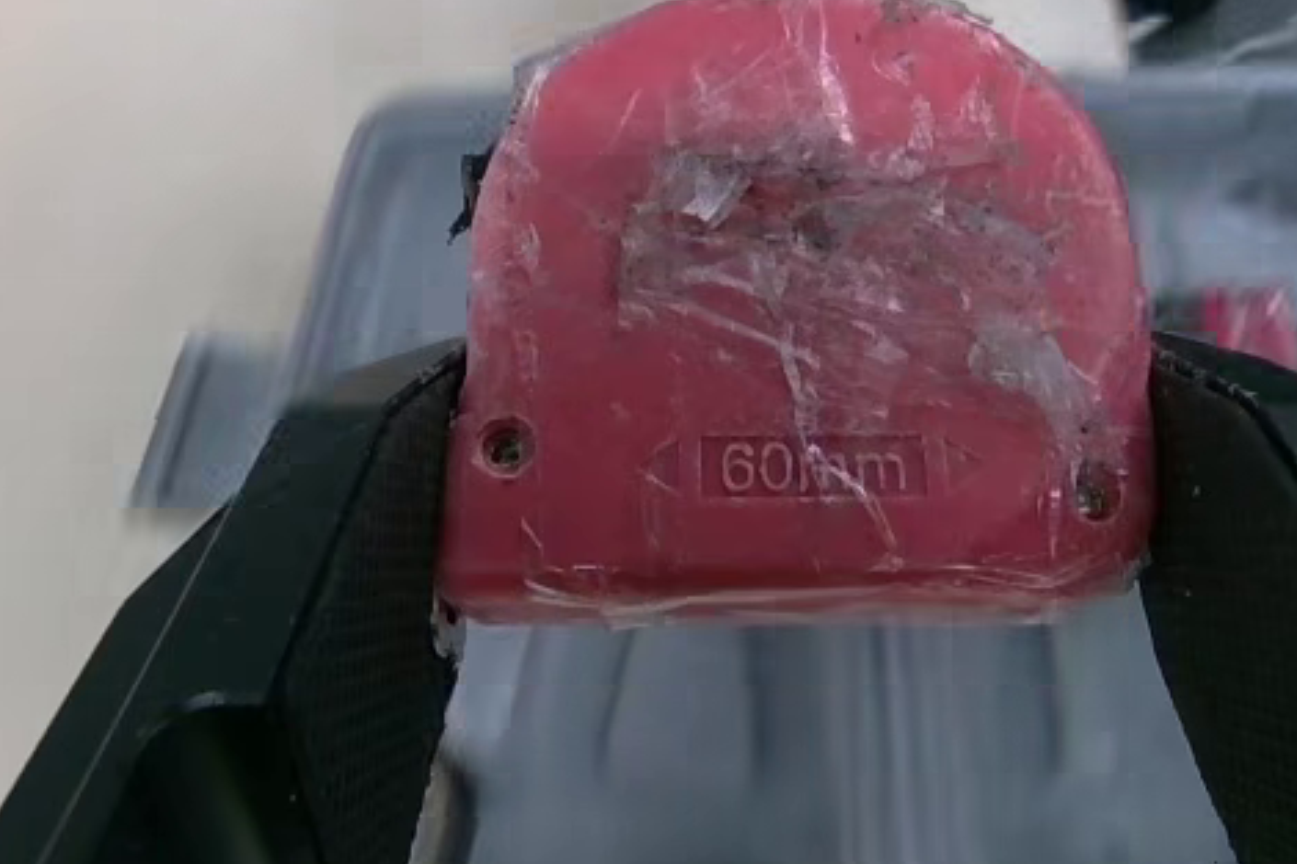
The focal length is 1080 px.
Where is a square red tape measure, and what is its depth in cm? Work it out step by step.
Pixel: (812, 349)
Edge pixels: (471, 307), (1145, 297)
Size in the image = √((1145 - 471)² + (307 - 297)²) = 674 px
Physical size ≈ 5.8 cm
Depth = focal length × physical size / size in the image = 1080 × 5.8 / 674 = 9.3 cm
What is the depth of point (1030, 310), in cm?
8.9
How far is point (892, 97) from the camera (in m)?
0.096
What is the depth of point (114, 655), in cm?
6.1
